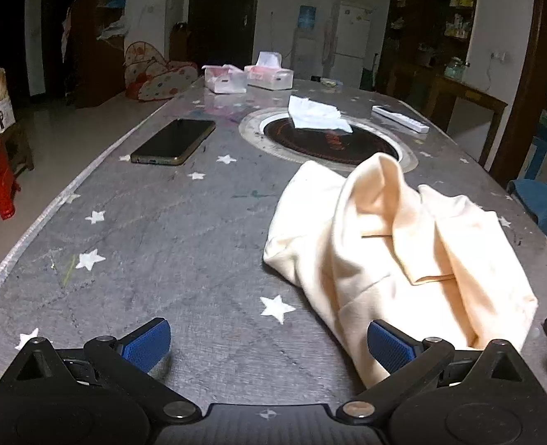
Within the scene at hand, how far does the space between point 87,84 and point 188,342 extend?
3779mm

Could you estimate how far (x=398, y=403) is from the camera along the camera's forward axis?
0.060 metres

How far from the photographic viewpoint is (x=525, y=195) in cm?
93.3

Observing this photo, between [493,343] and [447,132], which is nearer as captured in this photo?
[493,343]

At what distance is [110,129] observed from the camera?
7.531 feet

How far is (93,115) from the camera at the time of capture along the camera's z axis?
2.684 metres

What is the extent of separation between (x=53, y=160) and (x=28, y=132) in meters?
1.181

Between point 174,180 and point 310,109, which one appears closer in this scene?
point 174,180

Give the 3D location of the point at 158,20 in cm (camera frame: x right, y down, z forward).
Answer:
(-146.4, -265.6, 314.8)

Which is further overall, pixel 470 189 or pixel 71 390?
pixel 470 189

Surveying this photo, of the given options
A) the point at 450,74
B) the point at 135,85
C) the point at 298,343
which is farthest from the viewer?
the point at 135,85

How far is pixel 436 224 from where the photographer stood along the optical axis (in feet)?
0.839

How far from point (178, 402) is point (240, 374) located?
112mm

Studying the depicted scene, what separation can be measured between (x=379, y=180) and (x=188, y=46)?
4.474 meters

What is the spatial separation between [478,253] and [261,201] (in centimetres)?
23.6

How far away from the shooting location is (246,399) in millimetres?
148

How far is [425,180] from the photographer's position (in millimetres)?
416

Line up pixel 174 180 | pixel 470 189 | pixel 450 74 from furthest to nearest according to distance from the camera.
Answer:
pixel 450 74 → pixel 470 189 → pixel 174 180

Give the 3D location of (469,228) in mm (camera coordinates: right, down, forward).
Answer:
(215, 2, 288)

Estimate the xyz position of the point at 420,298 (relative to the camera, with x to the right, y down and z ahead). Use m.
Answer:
(0.116, 0.057, 0.216)

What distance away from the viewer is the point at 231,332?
185mm

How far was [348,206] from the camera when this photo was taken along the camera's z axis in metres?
0.205

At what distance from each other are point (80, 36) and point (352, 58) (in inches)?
142.64
